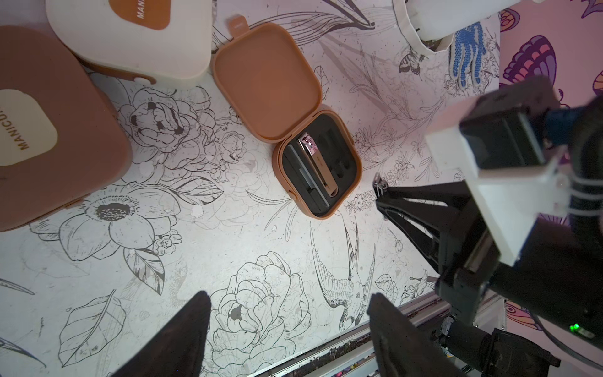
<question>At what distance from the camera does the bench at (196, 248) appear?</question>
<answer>approx. 21.3 centimetres</answer>
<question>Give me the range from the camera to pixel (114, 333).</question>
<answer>approx. 18.4 centimetres</answer>
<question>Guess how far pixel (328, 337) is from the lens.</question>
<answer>approx. 29.3 centimetres</answer>
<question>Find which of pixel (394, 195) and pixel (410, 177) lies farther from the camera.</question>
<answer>pixel (410, 177)</answer>
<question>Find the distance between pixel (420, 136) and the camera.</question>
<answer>approx. 38.0 centimetres</answer>
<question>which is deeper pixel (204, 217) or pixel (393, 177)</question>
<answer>pixel (393, 177)</answer>
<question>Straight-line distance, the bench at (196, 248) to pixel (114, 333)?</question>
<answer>approx. 9.1 centimetres</answer>
